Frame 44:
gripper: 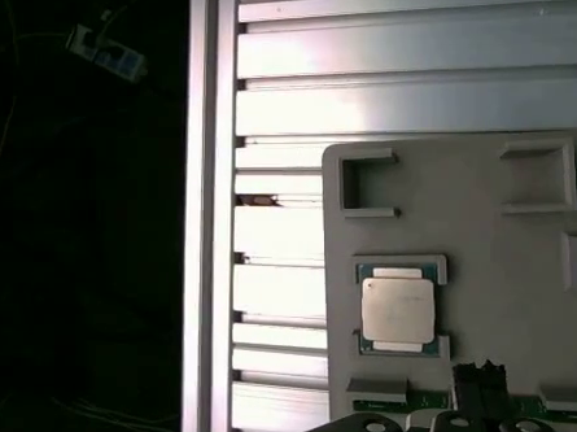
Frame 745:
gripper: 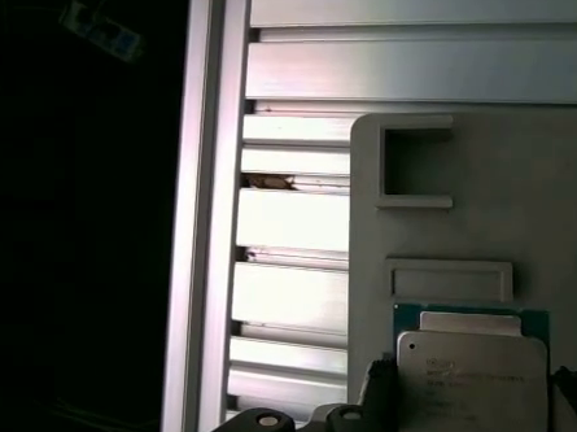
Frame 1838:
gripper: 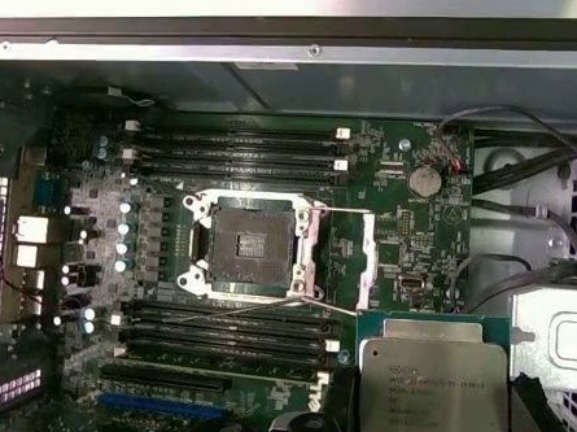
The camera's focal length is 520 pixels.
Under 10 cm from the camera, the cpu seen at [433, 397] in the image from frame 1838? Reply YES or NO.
NO.
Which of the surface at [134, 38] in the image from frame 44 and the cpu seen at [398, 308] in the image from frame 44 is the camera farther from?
The surface at [134, 38] in the image from frame 44.
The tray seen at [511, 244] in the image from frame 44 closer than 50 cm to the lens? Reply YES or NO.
YES.
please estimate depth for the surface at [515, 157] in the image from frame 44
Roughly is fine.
Approximately 29 cm.
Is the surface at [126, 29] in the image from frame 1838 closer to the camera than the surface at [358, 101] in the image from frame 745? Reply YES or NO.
YES.
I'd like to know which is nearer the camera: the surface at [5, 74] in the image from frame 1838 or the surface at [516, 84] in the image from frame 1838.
The surface at [516, 84] in the image from frame 1838.
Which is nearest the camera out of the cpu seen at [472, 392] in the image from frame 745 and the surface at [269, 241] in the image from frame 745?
The cpu seen at [472, 392] in the image from frame 745.
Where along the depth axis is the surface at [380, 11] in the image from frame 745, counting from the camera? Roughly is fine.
Approximately 25 cm.
